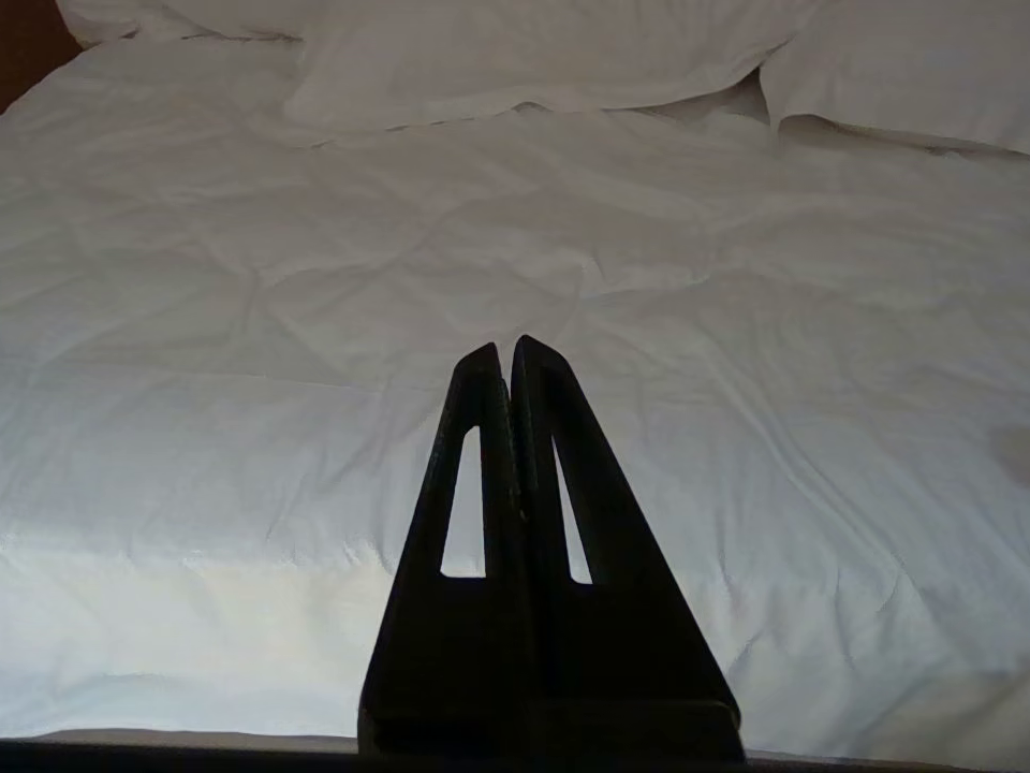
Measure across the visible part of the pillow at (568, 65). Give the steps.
Real size ≈ 59.2 cm
Endpoints: (303, 65), (758, 65)
Apparent size = 758 − 303 = 455 px
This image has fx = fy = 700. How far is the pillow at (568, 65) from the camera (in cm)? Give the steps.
Depth = focal length × real size / apparent size = 700 × 59.2 / 455 = 91.1 cm
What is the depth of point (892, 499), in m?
0.478
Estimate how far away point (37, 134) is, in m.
0.918
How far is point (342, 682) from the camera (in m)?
0.518
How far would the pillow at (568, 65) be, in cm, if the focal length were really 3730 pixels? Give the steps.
Depth = focal length × real size / apparent size = 3730 × 59.2 / 455 = 485.3 cm
